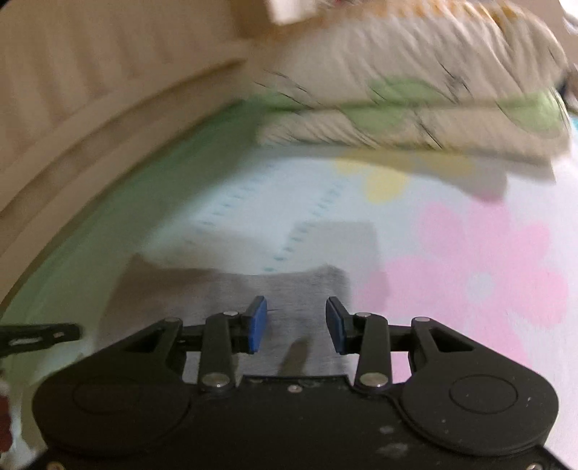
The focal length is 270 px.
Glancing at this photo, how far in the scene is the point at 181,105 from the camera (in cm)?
70.8

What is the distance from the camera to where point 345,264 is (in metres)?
0.327

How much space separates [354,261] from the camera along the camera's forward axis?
0.327 metres

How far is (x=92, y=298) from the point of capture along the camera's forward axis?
1.246ft

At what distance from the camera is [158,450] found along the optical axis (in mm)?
33

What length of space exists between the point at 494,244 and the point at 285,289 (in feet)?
0.910

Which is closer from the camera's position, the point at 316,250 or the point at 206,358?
the point at 206,358

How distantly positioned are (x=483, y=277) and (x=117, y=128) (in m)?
0.839

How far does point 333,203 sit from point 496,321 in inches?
11.19

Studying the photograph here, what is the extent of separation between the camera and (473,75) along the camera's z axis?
27.9 cm

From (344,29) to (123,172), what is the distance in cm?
65.5

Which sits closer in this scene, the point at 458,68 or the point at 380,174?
the point at 458,68

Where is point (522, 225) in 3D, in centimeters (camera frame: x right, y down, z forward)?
(32.4, -2.0, 28.7)

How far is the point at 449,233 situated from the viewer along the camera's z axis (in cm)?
31.9

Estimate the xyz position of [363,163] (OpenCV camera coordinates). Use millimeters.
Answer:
(124, -137, 472)

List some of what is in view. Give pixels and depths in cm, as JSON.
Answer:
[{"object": "pillows", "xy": [415, 97], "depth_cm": 36.0}, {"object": "pants", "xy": [289, 289], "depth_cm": 31.6}]

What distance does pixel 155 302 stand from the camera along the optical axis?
351mm

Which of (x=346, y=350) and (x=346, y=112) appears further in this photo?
(x=346, y=112)
